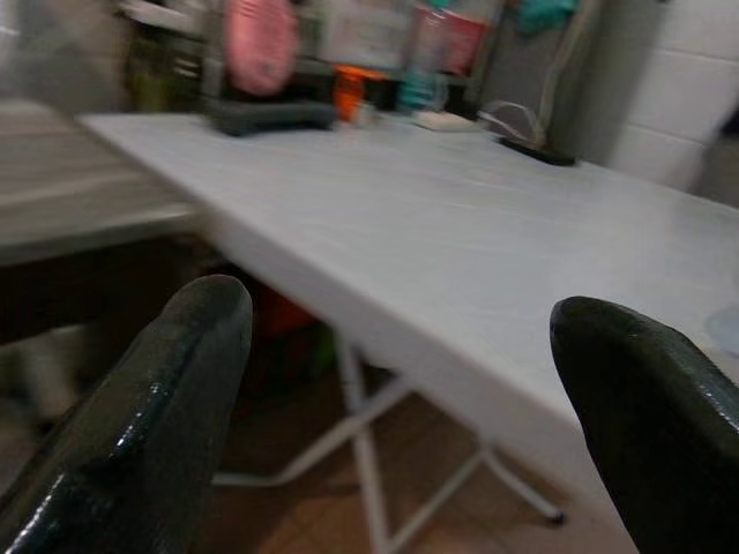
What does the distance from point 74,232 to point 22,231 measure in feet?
0.106

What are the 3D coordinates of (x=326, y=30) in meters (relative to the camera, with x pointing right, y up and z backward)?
(-0.086, 0.441, -0.833)

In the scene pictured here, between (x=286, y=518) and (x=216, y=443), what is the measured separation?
3.178ft

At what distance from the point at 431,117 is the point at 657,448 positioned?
109.8 centimetres

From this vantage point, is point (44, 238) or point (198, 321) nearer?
point (198, 321)

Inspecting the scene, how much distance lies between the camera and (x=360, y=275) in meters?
0.413

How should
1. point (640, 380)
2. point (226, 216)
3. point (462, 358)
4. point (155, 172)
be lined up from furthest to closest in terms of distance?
point (155, 172) > point (226, 216) > point (462, 358) > point (640, 380)

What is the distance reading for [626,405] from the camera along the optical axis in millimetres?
75

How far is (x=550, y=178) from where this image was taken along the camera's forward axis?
930 millimetres

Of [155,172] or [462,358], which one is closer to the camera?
[462,358]

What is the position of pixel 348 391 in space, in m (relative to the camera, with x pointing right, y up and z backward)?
(-0.041, -0.180, -0.732)

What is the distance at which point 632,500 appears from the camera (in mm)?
75

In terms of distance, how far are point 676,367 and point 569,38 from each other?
120.0 cm

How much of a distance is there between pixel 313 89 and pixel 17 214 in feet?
2.004

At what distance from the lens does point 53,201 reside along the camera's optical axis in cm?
39.9

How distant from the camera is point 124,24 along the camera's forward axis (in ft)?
2.873

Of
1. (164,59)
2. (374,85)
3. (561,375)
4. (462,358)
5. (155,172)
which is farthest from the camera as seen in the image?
(374,85)

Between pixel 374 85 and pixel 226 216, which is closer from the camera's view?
pixel 226 216

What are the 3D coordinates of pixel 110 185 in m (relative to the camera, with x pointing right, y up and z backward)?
(-0.263, 0.091, -0.463)

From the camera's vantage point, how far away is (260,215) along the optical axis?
1.610 feet

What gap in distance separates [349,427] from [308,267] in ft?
1.230

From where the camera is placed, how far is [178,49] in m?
0.802

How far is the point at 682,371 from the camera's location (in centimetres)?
6.7
